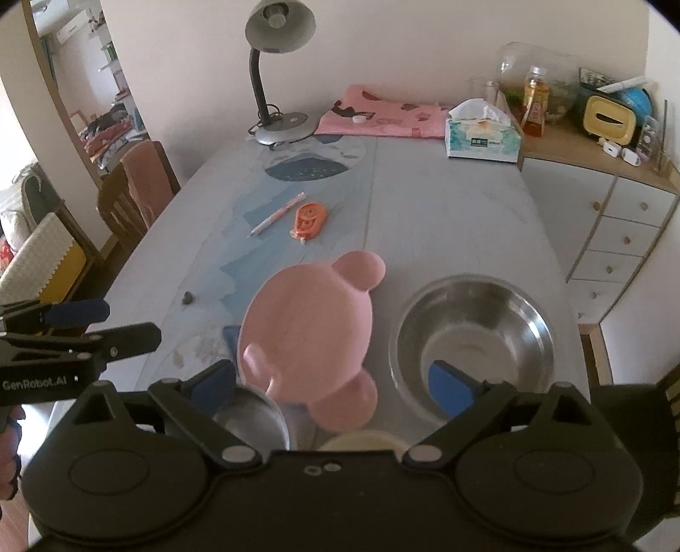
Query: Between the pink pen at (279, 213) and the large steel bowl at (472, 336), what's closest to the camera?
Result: large steel bowl
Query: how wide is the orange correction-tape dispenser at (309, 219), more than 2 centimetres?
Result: yes
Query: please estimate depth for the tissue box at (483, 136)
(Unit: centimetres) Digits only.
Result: 54.4
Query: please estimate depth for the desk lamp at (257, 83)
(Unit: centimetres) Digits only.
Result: 68.4
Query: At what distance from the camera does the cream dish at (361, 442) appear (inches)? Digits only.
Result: 10.0
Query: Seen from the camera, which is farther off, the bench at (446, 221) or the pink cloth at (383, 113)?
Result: pink cloth
